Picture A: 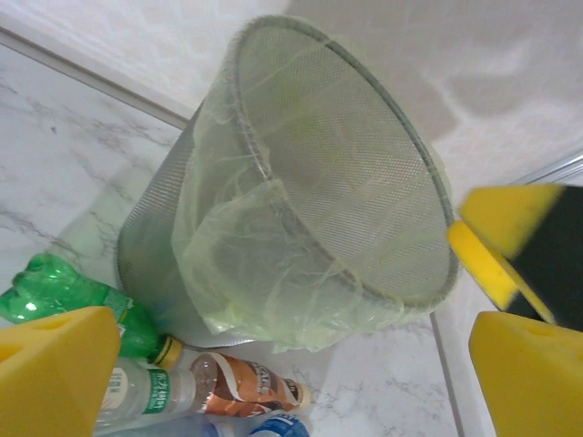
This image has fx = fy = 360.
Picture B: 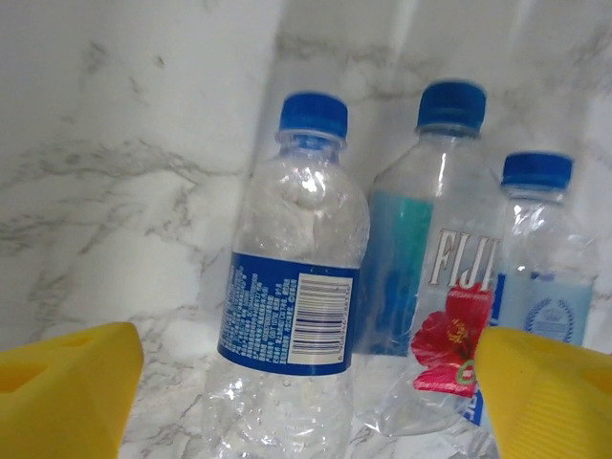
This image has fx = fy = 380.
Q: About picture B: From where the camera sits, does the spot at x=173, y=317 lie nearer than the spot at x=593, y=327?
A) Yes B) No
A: A) Yes
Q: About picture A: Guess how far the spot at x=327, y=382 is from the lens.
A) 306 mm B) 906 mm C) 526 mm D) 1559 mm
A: C) 526 mm
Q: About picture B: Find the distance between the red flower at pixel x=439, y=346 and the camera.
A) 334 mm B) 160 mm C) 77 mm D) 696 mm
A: B) 160 mm
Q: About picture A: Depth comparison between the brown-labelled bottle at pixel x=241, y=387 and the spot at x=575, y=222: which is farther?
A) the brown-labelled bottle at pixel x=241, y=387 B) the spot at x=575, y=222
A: A) the brown-labelled bottle at pixel x=241, y=387
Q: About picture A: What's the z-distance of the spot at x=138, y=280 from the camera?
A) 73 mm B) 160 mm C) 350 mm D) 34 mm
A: C) 350 mm
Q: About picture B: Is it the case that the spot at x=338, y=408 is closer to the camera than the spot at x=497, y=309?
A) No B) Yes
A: B) Yes
